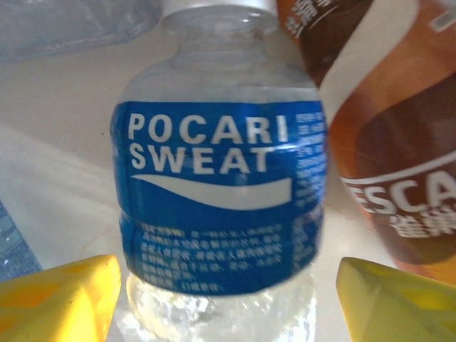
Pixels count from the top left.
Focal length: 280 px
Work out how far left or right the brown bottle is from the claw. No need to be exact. 0.04 m right.
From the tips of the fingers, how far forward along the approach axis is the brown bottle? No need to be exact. About 0.01 m.
